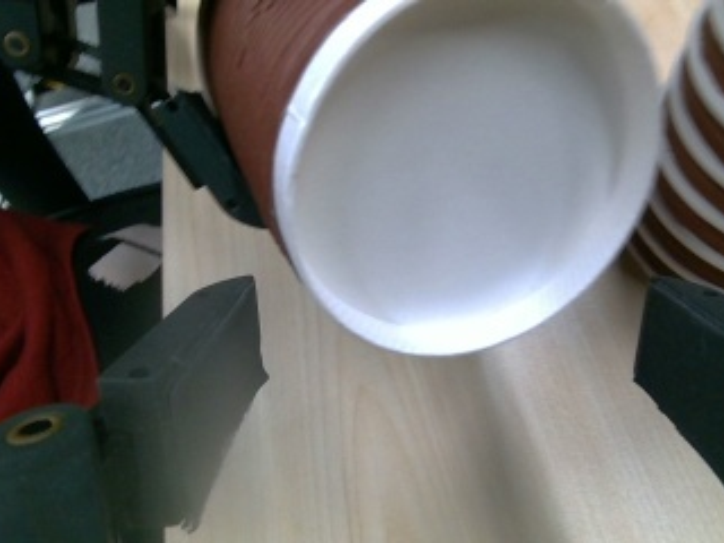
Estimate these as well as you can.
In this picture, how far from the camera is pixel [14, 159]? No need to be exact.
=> Pixel [14, 159] sits about 40 cm away.
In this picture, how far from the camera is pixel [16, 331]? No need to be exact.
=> Pixel [16, 331] sits about 26 cm away.
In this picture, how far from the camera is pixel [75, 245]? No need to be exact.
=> Pixel [75, 245] sits about 32 cm away.
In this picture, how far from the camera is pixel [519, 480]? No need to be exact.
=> Pixel [519, 480] sits about 15 cm away.
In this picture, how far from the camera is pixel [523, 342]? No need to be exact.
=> Pixel [523, 342] sits about 17 cm away.
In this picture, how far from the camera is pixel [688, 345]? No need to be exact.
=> Pixel [688, 345] sits about 8 cm away.
